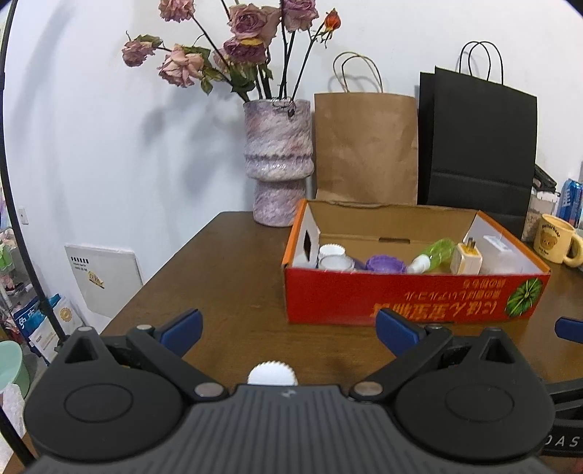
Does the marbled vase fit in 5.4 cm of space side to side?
Nope
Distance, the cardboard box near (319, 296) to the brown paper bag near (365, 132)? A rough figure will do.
Approx. 35 cm
